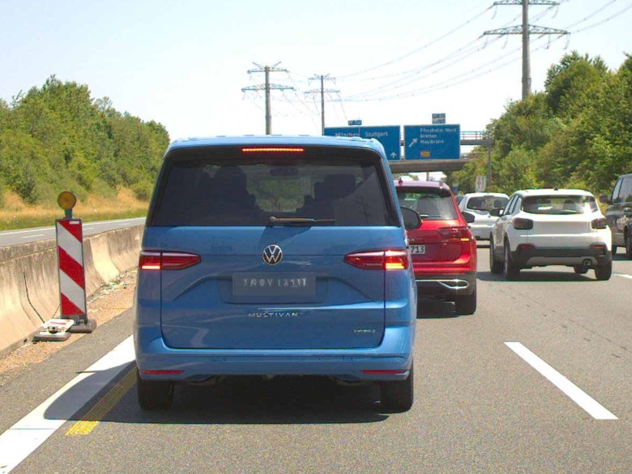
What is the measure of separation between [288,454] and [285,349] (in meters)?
1.30

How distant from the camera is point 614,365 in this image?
15674 mm

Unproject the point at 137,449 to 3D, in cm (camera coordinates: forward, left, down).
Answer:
(1069, 105, 123)

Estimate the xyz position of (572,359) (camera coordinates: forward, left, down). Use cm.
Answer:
(1615, -227, 108)

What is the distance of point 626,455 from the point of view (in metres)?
10.3

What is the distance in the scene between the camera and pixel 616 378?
48.0 ft

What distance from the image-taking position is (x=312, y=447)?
1069cm

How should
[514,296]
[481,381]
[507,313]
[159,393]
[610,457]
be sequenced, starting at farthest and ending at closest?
1. [514,296]
2. [507,313]
3. [481,381]
4. [159,393]
5. [610,457]

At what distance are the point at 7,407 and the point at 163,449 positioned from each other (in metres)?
2.31

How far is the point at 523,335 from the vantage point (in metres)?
18.6

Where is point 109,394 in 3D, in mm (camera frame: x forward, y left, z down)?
(13476, 1520, 1156)

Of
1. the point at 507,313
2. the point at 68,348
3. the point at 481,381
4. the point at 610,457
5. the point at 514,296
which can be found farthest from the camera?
the point at 514,296

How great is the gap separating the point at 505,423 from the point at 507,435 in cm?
48

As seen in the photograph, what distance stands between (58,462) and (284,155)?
2.63 m

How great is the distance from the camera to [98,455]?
34.4ft

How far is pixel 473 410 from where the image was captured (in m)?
12.5

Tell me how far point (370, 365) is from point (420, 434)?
63 centimetres

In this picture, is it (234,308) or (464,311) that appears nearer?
(234,308)

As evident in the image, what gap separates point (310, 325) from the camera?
38.3 feet

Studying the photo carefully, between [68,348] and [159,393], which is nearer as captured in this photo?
[159,393]

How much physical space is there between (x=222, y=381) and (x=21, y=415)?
4.47 feet

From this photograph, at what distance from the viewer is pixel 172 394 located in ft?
39.2

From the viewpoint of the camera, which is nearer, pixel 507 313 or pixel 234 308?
pixel 234 308
